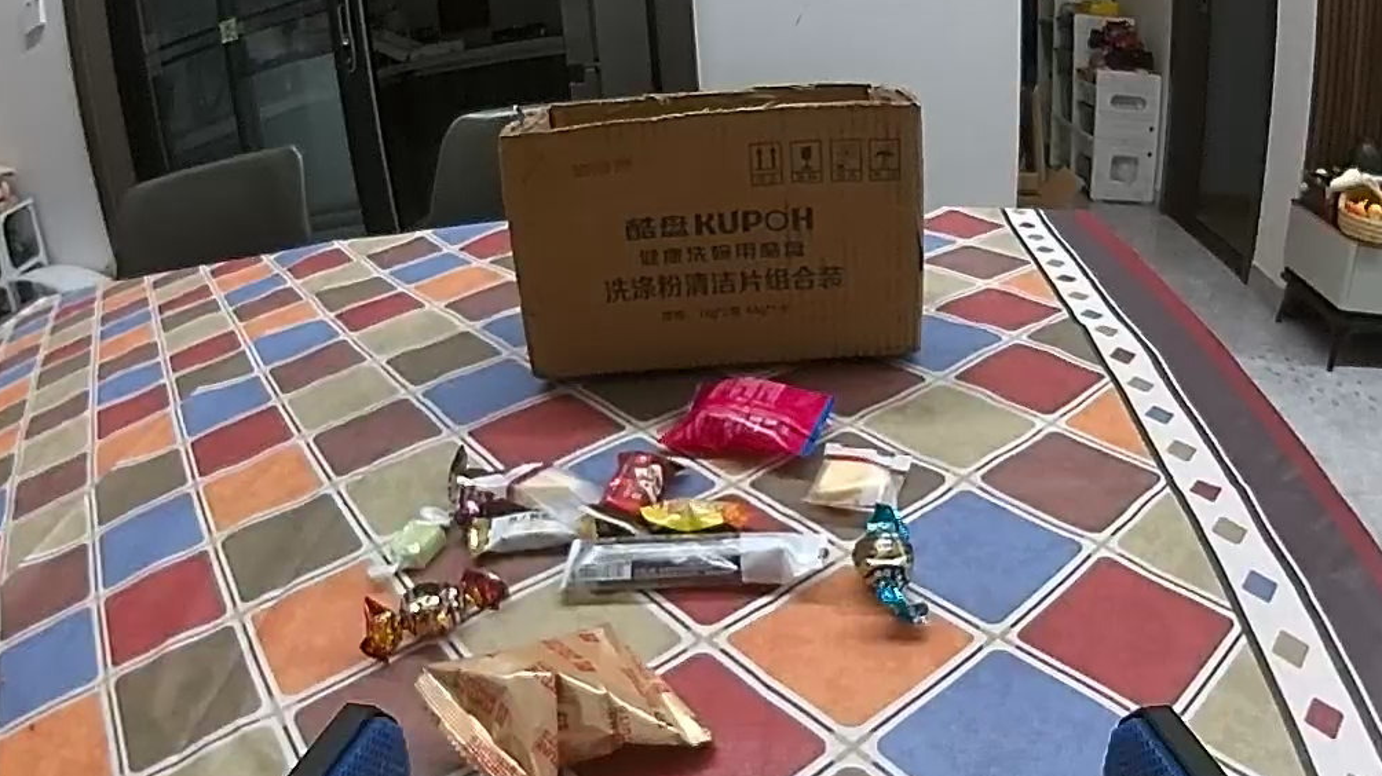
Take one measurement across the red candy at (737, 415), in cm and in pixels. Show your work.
True size: about 6.9 cm
Endpoints: (686, 413), (826, 421)
Size in pixels = sqrt((826 - 686)^2 + (421 - 413)^2) = 140 px
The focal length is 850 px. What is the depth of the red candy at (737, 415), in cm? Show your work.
Depth = focal length * true size / size in pixels = 850 * 6.9 / 140 = 41.9 cm
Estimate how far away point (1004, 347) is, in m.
0.503
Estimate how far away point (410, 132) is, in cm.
332.1
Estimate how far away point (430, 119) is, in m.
3.294
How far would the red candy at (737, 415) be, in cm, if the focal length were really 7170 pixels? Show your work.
Depth = focal length * true size / size in pixels = 7170 * 6.9 / 140 = 353.4 cm
